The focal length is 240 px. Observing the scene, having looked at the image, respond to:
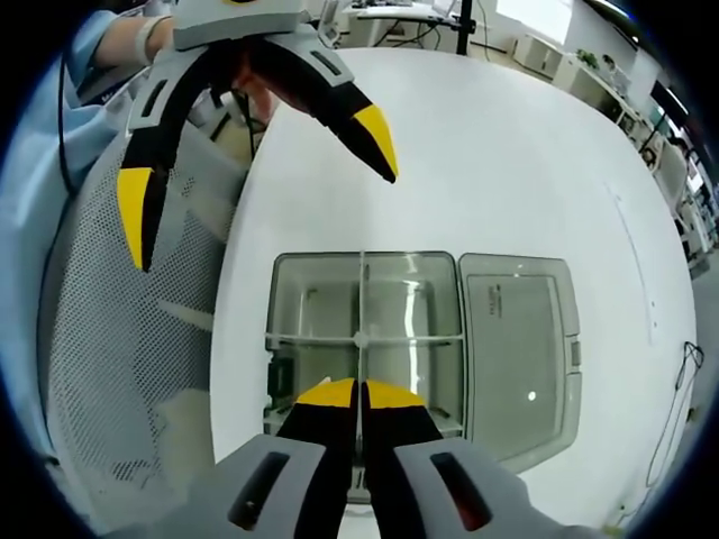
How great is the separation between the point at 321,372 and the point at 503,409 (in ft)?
0.44

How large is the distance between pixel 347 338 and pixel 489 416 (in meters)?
0.12

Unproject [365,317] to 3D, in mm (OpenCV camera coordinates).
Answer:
(4, 32, 175)

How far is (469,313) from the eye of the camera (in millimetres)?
140

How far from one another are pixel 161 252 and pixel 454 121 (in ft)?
1.25

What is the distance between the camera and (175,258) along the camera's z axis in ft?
0.60

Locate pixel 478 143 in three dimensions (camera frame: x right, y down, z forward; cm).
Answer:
(14.7, -16.5, 23.9)

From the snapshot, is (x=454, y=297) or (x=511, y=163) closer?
(x=454, y=297)

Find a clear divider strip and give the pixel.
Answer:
(362, 294)

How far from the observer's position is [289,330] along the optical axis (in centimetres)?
17.4

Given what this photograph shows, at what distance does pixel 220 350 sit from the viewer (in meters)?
0.17

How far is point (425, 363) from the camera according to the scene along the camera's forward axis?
0.16 meters

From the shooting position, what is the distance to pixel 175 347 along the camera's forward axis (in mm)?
174

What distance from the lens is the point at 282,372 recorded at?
13.2 centimetres

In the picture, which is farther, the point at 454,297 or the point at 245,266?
the point at 245,266

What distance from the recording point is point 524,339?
5.41 inches

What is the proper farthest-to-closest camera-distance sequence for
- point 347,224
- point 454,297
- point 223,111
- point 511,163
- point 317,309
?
point 223,111 → point 511,163 → point 347,224 → point 317,309 → point 454,297

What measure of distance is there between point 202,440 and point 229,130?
2.08m
